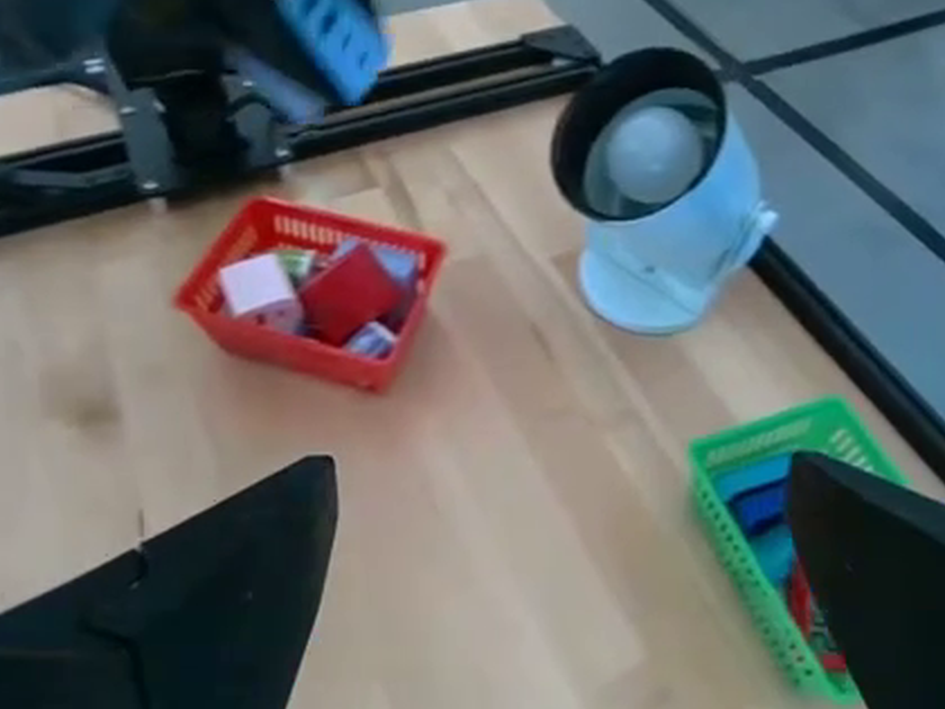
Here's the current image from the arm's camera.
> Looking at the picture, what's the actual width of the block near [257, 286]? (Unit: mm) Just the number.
44
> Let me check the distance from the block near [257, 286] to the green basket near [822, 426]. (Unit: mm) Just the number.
373
